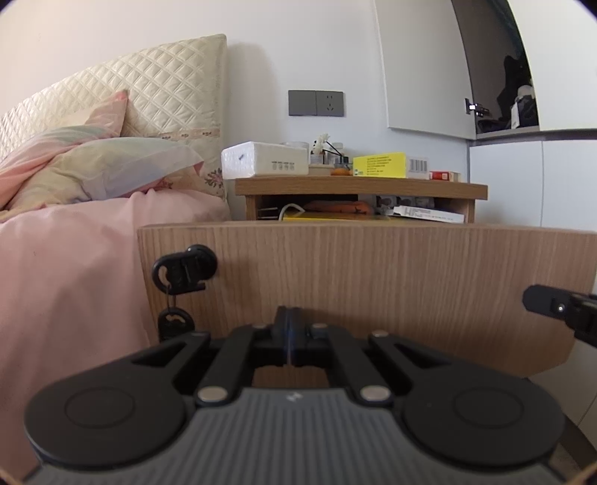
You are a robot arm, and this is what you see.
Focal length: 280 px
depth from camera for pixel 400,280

0.154 m

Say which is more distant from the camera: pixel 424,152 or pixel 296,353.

Pixel 424,152

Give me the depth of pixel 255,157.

0.412 m

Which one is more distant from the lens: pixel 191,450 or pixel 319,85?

Pixel 319,85

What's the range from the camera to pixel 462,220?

0.405 m

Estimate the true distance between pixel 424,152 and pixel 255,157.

0.674 m

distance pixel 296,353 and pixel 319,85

0.870 m

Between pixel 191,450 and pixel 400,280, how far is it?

0.142 m

